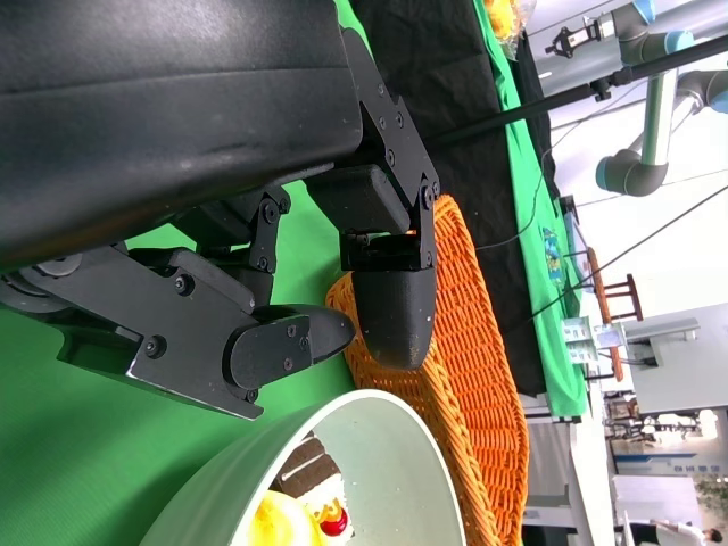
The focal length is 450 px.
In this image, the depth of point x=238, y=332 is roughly 94 millimeters.
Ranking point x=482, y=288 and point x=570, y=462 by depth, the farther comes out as point x=570, y=462.
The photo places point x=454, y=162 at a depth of 879 millimeters.
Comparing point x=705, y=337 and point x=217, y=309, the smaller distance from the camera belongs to point x=217, y=309.
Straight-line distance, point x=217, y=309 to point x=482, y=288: 393 millimeters.
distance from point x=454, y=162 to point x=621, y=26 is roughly 970 millimeters
